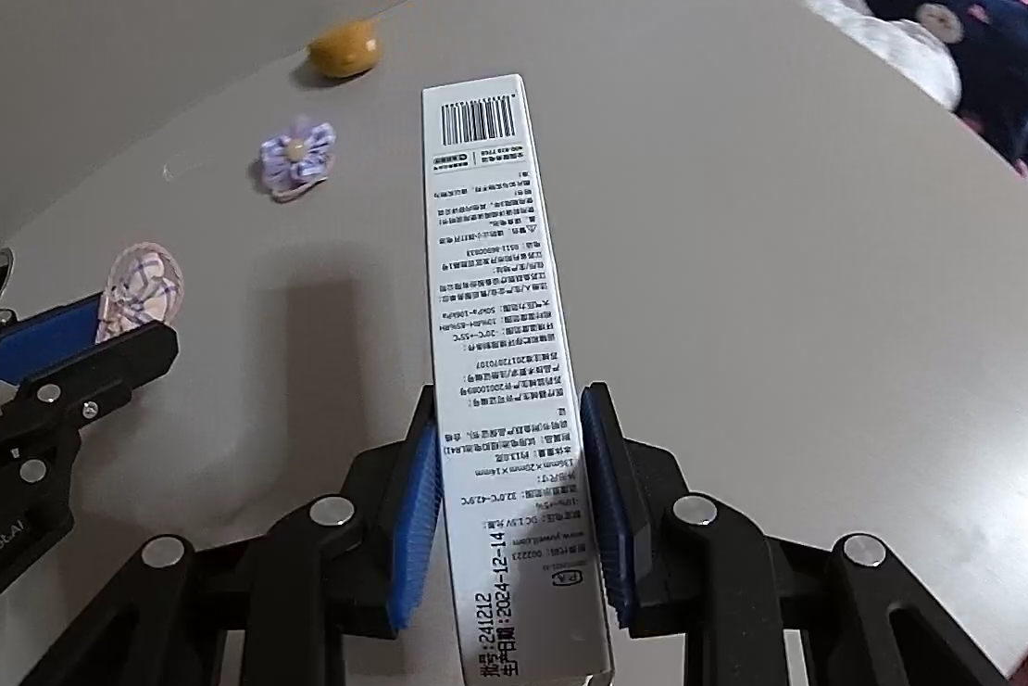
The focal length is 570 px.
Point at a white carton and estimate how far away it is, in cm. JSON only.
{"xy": [523, 554], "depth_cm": 8.9}
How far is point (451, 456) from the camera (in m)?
0.099
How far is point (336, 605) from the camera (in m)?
0.065
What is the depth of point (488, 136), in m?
0.132
